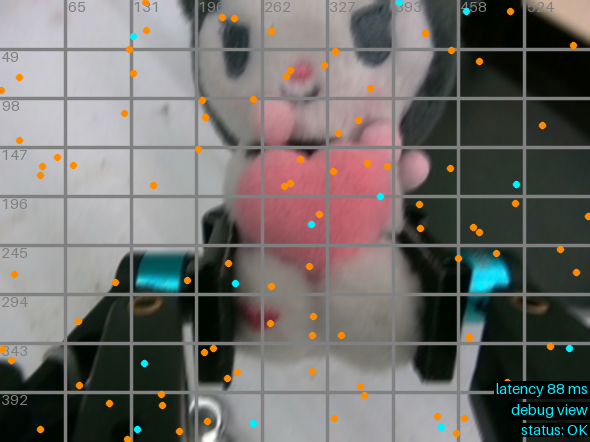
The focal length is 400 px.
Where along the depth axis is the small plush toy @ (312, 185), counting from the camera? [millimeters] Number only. 75
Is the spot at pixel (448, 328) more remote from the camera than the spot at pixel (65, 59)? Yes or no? no
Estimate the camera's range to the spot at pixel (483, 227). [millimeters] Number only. 208
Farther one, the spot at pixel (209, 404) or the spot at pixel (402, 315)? spot at pixel (209, 404)
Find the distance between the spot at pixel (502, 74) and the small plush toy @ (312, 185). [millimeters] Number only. 233
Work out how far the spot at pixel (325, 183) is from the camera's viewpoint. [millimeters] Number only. 75
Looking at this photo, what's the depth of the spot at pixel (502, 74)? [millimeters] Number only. 254
